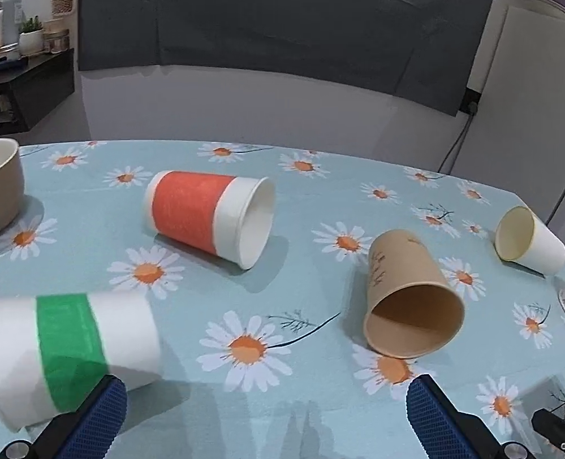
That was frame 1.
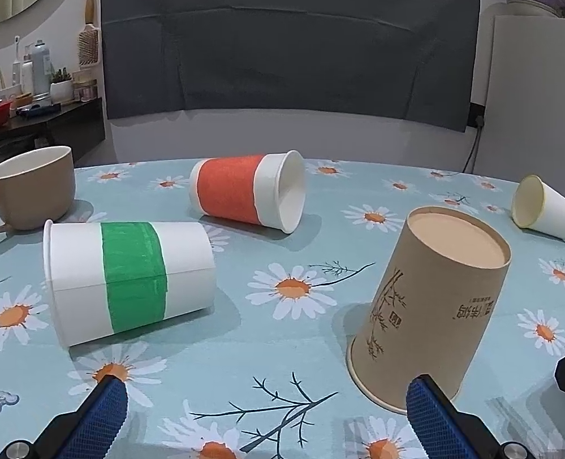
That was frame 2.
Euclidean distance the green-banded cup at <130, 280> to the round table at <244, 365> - 2.9 inches.
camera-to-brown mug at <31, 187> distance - 10.5 inches.
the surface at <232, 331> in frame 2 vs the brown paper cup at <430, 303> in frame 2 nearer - The brown paper cup at <430, 303> in frame 2.
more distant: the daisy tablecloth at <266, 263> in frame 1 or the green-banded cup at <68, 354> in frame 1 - The daisy tablecloth.
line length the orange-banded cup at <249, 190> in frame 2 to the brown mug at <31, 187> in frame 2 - 8.2 inches.
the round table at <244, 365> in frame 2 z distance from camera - 6.9 inches.
